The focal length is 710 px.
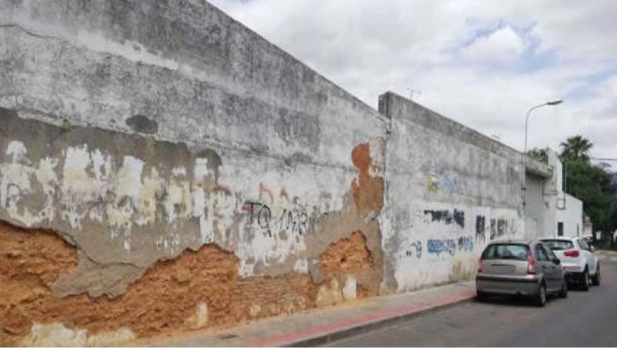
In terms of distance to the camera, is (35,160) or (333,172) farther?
(333,172)

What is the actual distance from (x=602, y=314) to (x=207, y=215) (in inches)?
368

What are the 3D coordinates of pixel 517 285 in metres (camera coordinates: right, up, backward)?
(4.90, -2.61, -16.57)

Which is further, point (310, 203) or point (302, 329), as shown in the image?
point (310, 203)

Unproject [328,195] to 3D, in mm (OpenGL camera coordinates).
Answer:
(403, -418, -14031)

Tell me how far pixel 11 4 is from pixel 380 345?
686 cm

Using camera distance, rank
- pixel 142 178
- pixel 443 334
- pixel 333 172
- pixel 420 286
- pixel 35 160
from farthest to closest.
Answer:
pixel 420 286
pixel 333 172
pixel 443 334
pixel 142 178
pixel 35 160

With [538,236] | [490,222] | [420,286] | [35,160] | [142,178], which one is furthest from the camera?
[538,236]

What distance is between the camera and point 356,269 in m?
15.0

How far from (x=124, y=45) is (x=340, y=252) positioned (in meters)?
6.81

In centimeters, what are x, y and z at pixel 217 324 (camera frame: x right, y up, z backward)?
(-141, -233, -1092)

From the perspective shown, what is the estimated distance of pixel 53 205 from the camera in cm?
835

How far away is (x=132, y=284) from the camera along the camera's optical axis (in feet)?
30.9

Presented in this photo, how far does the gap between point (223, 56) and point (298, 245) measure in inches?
153

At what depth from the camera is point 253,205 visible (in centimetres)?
1184

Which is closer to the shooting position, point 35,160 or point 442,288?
point 35,160

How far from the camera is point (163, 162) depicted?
9.91 metres

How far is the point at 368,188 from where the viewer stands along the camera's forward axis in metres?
15.6

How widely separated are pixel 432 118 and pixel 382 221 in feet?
14.5

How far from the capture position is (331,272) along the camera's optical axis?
46.3 ft

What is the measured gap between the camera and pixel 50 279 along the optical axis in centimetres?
831

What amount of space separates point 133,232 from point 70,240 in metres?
1.04

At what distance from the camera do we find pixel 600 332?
12465 millimetres
